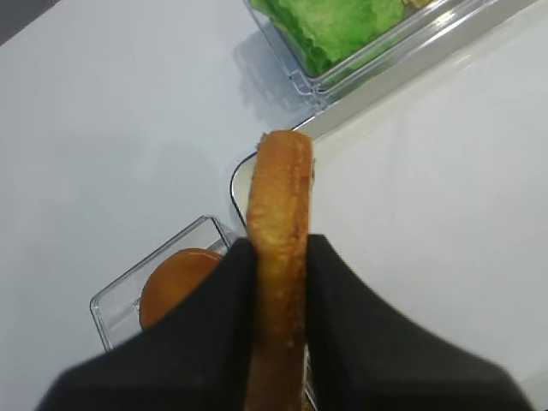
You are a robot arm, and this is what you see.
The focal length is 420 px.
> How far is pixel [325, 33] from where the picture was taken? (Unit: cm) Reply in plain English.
It's about 30.3 cm away.
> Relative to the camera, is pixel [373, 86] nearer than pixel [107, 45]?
yes
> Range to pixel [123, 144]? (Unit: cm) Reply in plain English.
Close to 44.4 cm.
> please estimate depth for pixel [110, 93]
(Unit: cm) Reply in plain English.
Around 46.6 cm.
